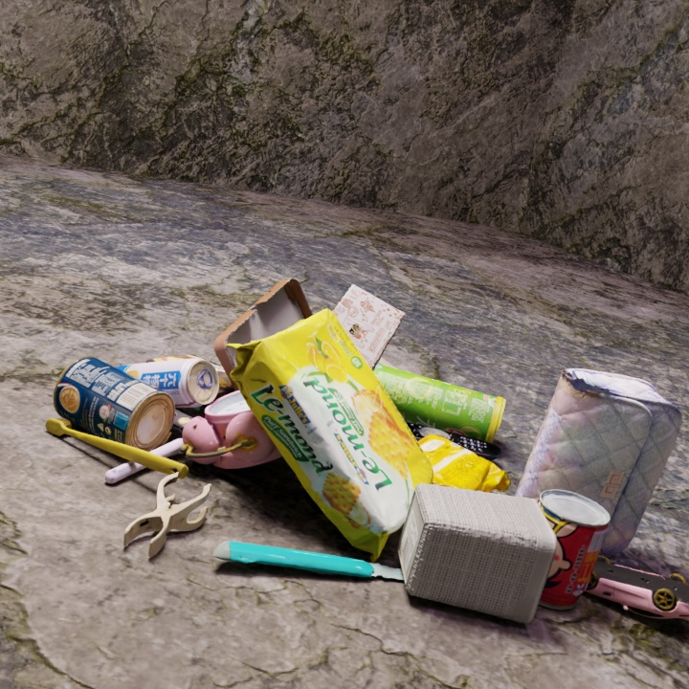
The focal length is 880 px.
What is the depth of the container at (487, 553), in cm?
79.0
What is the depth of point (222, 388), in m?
1.05
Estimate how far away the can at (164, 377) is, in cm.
98.5
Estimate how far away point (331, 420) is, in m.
0.84
